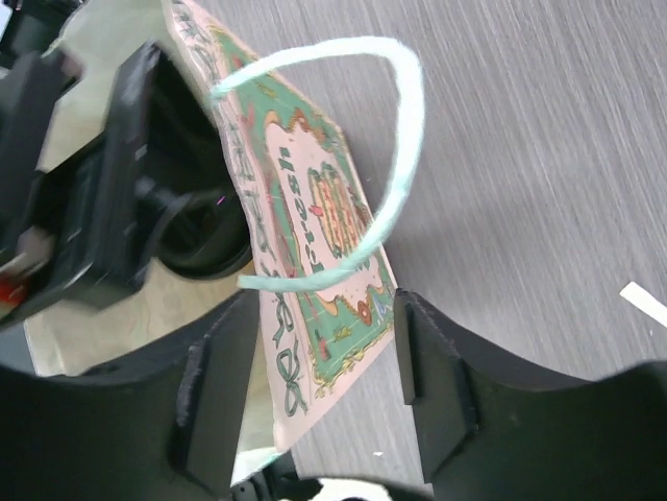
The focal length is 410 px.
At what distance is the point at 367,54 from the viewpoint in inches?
16.24

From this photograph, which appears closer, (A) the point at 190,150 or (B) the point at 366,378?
(A) the point at 190,150

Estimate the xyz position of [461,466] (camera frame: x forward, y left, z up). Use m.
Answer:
(0.079, -0.025, -0.042)

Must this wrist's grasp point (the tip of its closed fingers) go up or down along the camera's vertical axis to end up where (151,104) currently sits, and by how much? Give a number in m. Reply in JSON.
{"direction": "up", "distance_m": 0.072}

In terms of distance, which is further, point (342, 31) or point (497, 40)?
point (342, 31)

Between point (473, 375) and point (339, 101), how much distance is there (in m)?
0.391

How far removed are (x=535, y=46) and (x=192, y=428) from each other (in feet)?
1.384

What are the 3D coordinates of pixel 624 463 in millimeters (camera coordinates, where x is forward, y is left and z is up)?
(40, -29, -21)

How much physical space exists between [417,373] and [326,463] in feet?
1.244

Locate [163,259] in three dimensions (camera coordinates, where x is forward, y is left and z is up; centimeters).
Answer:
(22.4, 9.5, -0.5)

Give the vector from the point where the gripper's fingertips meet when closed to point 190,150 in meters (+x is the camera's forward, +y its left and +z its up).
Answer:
(0.019, 0.057, 0.059)

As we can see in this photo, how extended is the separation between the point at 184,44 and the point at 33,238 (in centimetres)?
8.7

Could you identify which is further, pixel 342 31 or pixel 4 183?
pixel 342 31

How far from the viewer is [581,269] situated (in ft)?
1.210

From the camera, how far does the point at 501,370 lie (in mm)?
77

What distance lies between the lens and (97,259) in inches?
3.87

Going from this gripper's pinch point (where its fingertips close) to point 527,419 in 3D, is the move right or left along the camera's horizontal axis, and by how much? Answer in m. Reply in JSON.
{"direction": "right", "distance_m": 0.028}

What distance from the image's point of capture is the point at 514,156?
1.246ft

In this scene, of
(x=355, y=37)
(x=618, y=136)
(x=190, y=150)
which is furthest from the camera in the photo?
(x=355, y=37)

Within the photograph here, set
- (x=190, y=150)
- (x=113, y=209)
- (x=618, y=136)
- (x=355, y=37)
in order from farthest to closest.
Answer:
(x=355, y=37), (x=618, y=136), (x=190, y=150), (x=113, y=209)

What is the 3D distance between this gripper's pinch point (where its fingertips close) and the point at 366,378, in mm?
303

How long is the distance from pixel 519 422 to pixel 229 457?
0.085 meters

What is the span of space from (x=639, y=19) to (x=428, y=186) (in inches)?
8.79

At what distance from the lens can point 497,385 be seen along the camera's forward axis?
0.207 ft

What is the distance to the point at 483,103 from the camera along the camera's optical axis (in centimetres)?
38.5

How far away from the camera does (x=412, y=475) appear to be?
0.417 metres

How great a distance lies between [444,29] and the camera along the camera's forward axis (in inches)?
15.39
